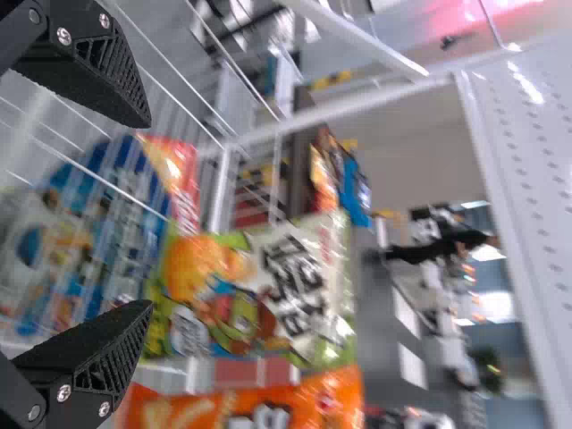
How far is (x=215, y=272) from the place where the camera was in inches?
13.87

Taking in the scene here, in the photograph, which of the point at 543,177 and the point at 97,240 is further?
the point at 97,240

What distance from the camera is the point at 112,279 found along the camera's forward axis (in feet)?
1.344

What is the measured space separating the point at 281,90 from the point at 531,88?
1783 millimetres

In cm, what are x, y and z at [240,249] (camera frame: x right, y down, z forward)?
(-5.2, 4.0, 37.5)

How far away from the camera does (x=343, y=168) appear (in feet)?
5.329

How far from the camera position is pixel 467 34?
1851 mm

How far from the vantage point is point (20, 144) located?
28.6 cm

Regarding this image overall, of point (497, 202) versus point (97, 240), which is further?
point (97, 240)

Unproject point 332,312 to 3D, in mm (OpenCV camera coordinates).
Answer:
(41, 95, 335)

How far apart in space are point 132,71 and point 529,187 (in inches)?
13.28

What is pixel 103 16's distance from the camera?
114mm

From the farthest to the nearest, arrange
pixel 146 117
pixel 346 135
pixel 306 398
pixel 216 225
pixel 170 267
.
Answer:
pixel 346 135
pixel 216 225
pixel 170 267
pixel 306 398
pixel 146 117

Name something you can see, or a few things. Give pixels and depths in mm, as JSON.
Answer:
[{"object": "orange bag", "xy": [299, 403], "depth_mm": 277}, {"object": "green-and-white bag", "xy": [260, 296], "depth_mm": 335}]

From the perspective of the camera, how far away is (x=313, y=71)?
243.4 cm

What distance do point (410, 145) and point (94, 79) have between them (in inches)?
78.84

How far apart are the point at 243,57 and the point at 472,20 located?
1586mm

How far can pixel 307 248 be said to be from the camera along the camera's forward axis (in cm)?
36.4
